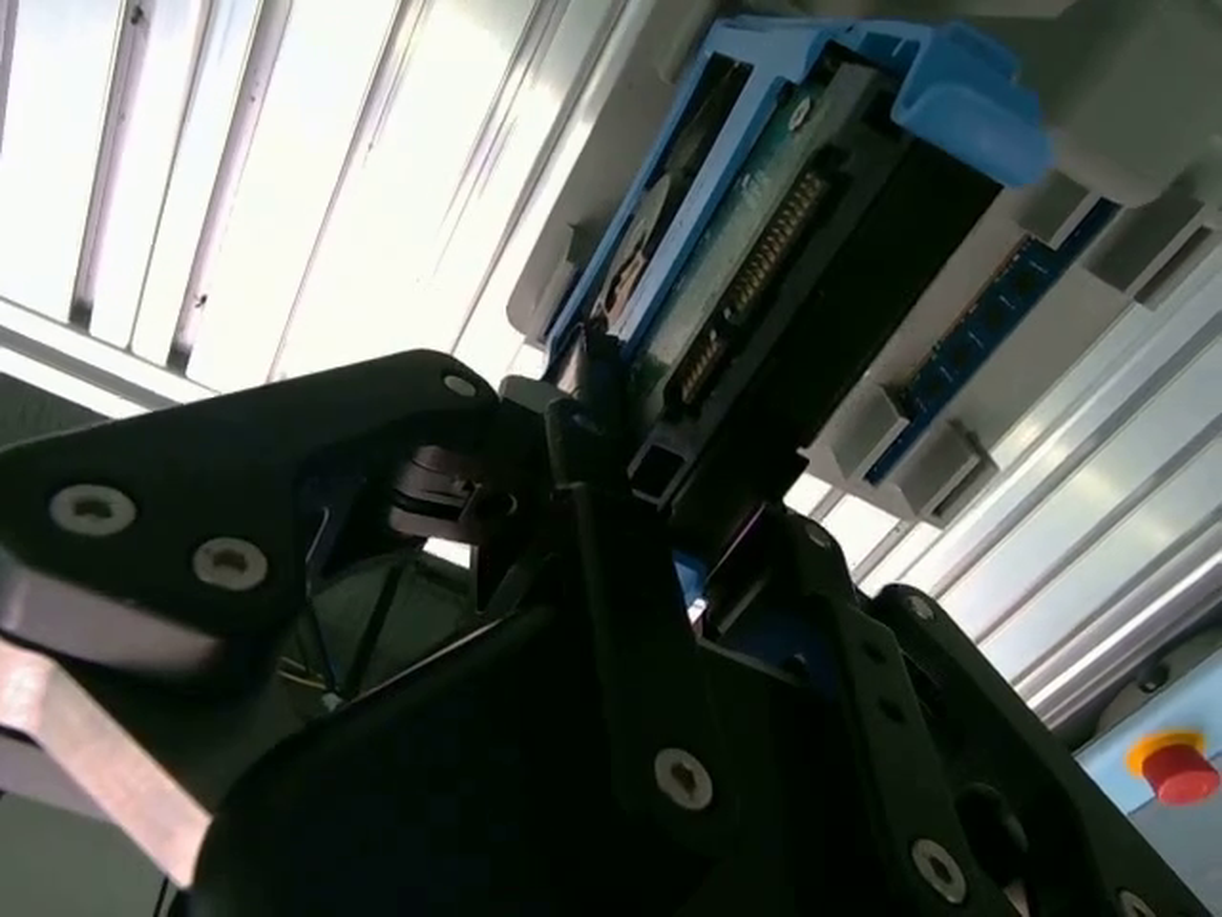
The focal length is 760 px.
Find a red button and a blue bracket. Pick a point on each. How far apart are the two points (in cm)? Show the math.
Red button: pixel (1180, 778), depth: about 35.7 cm
Blue bracket: pixel (961, 100), depth: about 8.6 cm
Gap across the image: about 30.4 cm
Depth gap = 35.7 - 8.6 = 27.1 cm
Straight-line distance = sqrt(gap across the image^2 + depth gap^2) = sqrt(30.4^2 + 27.1^2) = 40.7 cm
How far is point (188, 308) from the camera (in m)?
0.308
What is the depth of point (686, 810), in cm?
6.2
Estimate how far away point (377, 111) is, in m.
0.265
